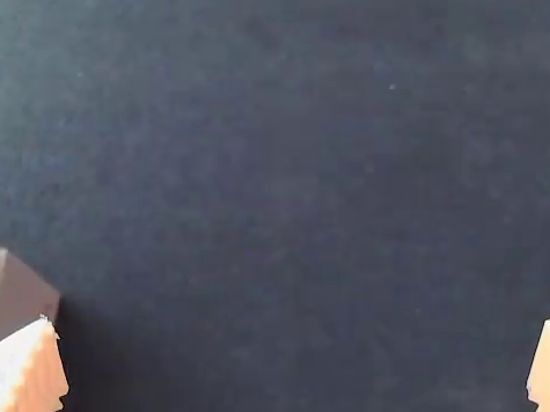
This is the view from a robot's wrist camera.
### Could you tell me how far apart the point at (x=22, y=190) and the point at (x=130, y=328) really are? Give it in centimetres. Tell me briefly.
The distance from the point at (x=22, y=190) to the point at (x=130, y=328) is 12.1 centimetres.

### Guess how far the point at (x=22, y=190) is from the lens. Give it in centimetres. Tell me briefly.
The point at (x=22, y=190) has a depth from the camera of 38.9 centimetres.

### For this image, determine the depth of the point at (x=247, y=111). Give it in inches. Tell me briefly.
The z-distance from the camera to the point at (x=247, y=111) is 16.1 inches.

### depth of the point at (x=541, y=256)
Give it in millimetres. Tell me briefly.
The point at (x=541, y=256) has a depth from the camera of 367 millimetres.

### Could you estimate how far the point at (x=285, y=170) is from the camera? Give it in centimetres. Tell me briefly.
Seen from the camera, the point at (x=285, y=170) lies at a depth of 39.1 centimetres.

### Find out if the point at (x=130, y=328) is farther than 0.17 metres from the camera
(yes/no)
yes

